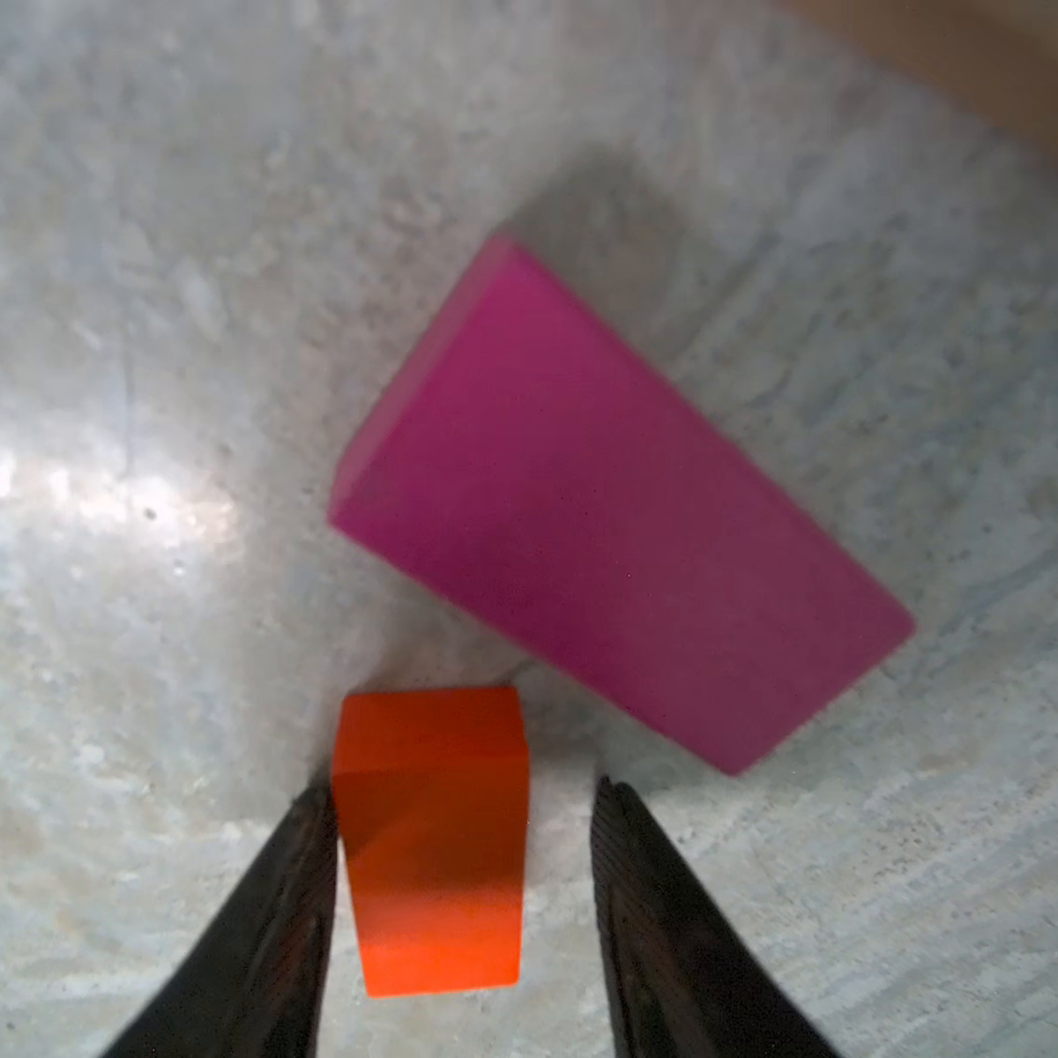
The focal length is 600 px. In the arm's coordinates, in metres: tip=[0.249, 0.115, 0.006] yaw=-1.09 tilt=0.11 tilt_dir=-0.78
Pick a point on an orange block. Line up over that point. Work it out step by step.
Orange block: pixel (432, 852)
Where the gripper would land: (457, 862)
Error right in the image ≈ -0.005 m
Error up in the image ≈ 0.013 m
Image right, in the arm's axes = (cos(yaw), sin(yaw)) = (cos(-1.09), sin(-1.09)) = (0.462, -0.887)
Image up, in the arm's axes = (-sin(yaw), cos(yaw)) = (0.887, 0.462)
Move = error right × image right + error up × image up = -0.005 × (0.462, -0.887) + 0.013 × (0.887, 0.462) = (0.009, 0.010) m
Target = tip + move = (0.249, 0.115) + (0.009, 0.010) = (0.258, 0.125) m
Distance to move = √(0.009² + 0.010²) = 0.013 m
Already lined up (within 0.02 m)? 0.013 < 0.02, so yes
